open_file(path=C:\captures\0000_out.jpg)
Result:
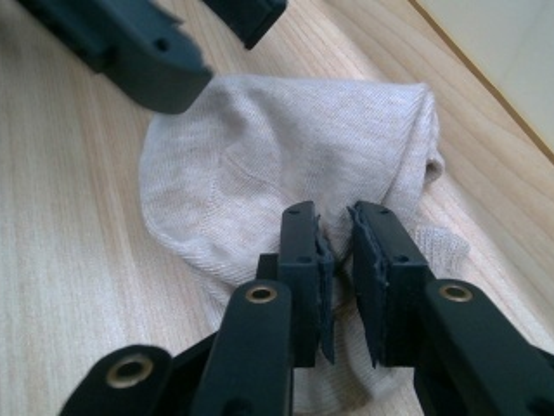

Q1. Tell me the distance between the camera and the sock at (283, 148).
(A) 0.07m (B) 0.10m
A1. B

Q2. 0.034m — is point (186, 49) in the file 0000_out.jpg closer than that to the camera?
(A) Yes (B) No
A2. B

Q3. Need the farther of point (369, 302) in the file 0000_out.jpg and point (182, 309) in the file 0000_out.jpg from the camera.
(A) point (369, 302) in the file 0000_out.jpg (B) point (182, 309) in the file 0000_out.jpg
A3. B

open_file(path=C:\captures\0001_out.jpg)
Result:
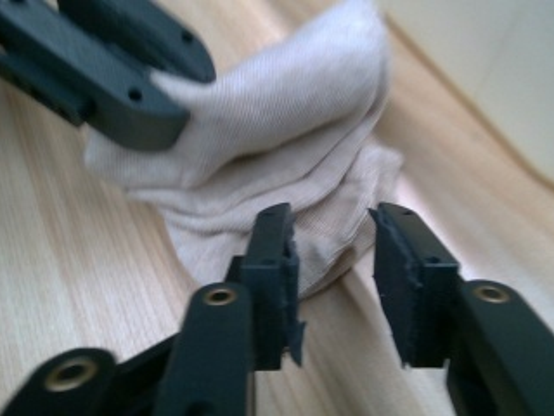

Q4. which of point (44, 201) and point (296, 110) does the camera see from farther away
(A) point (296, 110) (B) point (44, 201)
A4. B

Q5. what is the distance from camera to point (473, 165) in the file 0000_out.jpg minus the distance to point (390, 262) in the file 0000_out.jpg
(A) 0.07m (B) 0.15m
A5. A

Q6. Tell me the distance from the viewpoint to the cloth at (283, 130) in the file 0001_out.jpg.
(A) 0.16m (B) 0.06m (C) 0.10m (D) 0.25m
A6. C

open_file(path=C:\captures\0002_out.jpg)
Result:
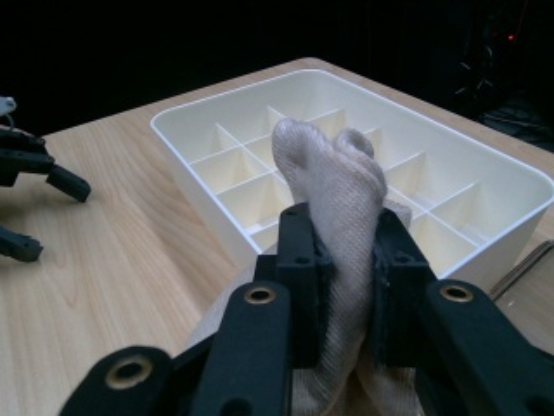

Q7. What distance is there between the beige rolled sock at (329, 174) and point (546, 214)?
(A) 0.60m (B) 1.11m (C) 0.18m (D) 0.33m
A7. D

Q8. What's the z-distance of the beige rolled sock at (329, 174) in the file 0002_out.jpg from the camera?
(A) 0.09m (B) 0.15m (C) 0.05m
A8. A

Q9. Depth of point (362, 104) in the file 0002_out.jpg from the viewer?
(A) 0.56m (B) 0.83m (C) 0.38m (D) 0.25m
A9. C

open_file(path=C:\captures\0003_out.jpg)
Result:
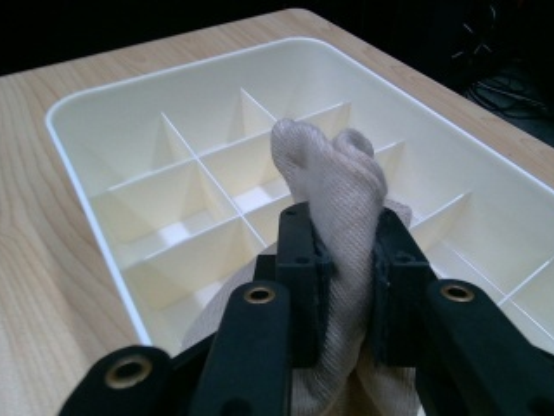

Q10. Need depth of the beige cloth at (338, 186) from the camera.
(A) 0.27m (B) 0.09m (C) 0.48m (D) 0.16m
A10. B

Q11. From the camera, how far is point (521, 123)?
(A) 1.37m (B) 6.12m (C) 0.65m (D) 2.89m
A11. A

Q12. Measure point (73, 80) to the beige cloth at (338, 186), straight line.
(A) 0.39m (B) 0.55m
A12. A

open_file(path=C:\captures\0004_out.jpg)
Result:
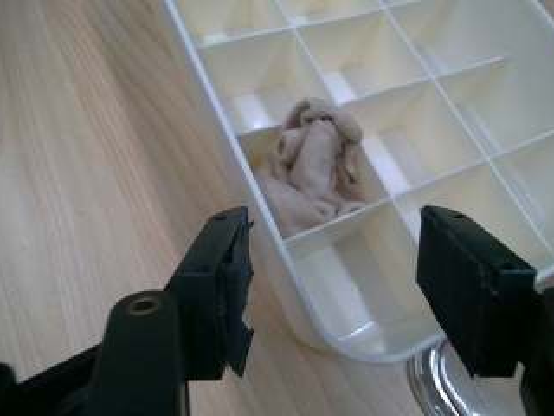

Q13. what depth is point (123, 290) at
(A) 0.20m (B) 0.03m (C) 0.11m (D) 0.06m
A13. A

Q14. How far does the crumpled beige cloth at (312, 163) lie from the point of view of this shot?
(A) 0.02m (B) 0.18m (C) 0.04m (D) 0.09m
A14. B

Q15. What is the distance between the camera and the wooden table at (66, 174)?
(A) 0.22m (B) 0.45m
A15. A

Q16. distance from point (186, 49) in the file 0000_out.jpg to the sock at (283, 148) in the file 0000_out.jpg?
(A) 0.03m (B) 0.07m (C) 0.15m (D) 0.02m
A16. A

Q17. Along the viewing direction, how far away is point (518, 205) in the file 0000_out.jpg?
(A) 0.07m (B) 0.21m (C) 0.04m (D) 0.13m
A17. D

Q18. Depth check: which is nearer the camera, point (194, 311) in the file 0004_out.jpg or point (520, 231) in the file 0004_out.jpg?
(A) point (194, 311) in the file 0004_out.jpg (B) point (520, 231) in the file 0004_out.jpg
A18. A

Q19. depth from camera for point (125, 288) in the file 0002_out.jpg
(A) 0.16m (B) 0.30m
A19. B

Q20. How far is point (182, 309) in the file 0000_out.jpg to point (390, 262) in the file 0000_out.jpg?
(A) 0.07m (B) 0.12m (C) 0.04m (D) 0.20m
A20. A

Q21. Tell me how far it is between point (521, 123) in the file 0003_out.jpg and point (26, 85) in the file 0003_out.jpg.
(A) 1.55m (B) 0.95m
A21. A

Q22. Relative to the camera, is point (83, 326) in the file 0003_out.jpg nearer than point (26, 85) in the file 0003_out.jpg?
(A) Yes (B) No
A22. A

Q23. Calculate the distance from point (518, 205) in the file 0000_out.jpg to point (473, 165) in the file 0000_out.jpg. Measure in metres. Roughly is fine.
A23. 0.02m

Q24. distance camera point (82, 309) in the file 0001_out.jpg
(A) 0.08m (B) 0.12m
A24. B

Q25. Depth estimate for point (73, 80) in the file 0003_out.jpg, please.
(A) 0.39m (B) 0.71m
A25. A

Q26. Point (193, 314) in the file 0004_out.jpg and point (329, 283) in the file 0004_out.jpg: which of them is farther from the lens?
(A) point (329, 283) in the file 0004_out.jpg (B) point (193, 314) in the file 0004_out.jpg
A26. A

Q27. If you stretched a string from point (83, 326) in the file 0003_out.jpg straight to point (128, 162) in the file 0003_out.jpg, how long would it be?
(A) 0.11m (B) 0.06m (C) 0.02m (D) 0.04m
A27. A

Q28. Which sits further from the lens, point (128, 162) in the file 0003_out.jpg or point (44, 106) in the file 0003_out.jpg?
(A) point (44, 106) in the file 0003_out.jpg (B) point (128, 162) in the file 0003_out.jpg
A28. A

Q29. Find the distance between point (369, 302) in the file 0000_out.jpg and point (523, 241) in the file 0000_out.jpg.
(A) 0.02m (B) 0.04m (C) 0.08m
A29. C

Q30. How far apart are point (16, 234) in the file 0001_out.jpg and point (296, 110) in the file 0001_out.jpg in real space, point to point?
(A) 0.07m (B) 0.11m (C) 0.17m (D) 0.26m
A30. B

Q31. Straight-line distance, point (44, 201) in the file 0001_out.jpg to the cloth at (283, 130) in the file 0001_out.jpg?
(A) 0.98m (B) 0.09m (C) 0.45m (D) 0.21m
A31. B

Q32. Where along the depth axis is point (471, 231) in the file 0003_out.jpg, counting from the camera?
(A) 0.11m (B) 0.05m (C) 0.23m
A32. C

